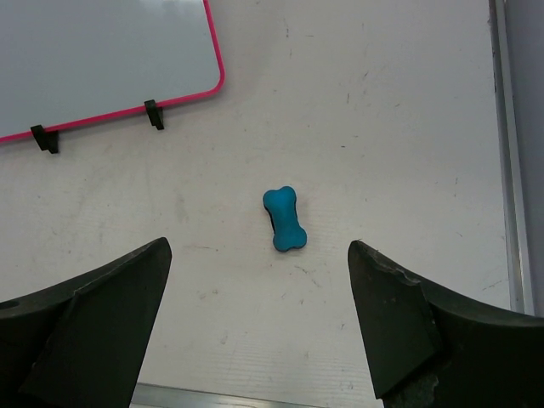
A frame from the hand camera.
the blue bone-shaped eraser near (280, 201) side-to-side offset: 0.015m to the right.
